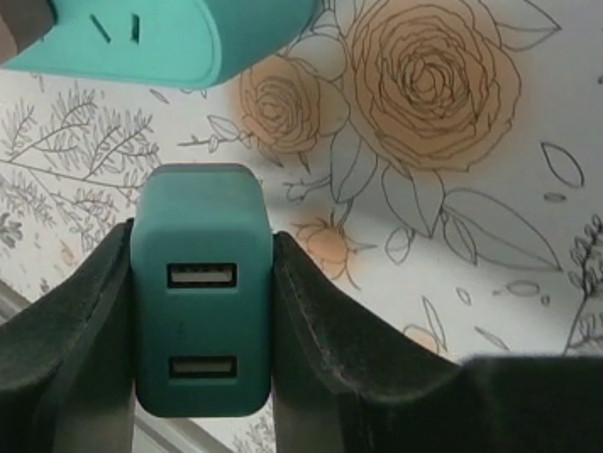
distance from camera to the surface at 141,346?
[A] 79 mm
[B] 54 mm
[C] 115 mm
[C]
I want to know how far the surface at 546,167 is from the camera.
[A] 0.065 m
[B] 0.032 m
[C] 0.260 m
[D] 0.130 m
[D]
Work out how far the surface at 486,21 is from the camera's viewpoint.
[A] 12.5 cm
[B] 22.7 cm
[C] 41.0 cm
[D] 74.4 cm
[A]
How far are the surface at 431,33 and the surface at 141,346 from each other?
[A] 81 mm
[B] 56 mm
[A]
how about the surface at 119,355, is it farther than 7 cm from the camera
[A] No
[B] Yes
[B]
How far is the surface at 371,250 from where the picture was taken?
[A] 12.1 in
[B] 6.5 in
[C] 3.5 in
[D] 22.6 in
[B]
